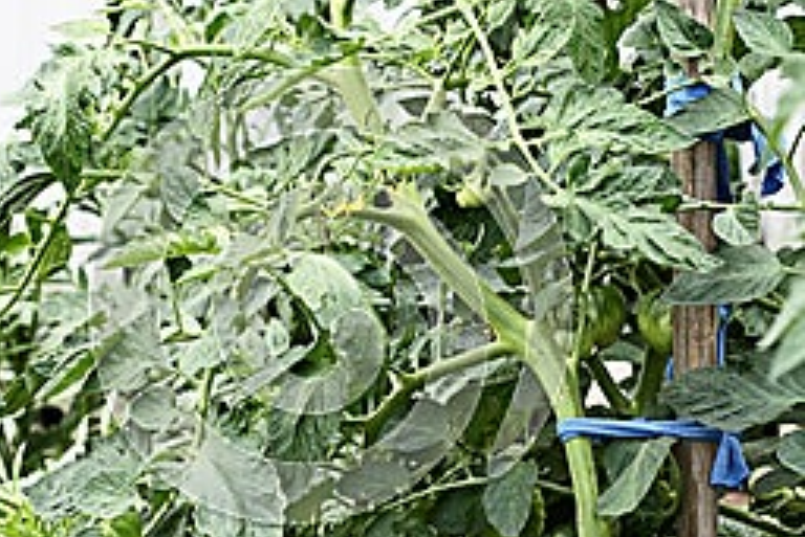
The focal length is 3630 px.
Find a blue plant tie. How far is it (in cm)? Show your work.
Pixel: (668, 428)
Opposite edges: (564, 419), (746, 463)
Size in the image = sqrt((746 - 564)^2 + (463 - 419)^2) = 187 px
Physical size ≈ 12.5 cm
Depth = focal length * physical size / size in the image = 3630 * 12.5 / 187 = 242.6 cm
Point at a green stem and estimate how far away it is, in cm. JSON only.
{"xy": [536, 362], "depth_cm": 242.3}
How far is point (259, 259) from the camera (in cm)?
231.5
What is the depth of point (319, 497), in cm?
251.4
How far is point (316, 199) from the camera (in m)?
2.399
